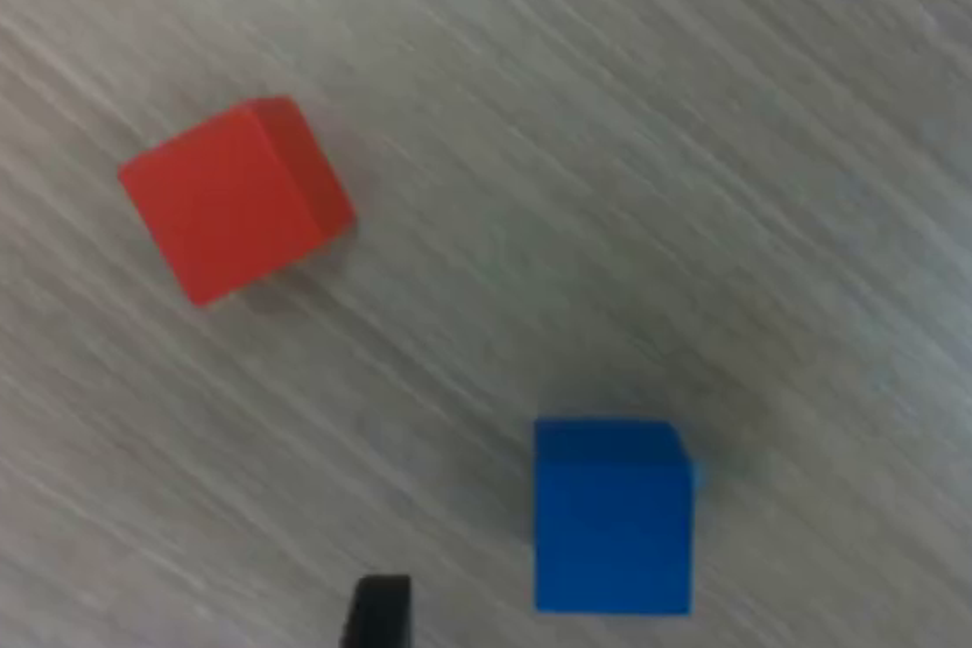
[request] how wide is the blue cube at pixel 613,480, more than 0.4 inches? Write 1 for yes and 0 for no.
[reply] 1
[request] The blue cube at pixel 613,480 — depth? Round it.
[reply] 7 inches
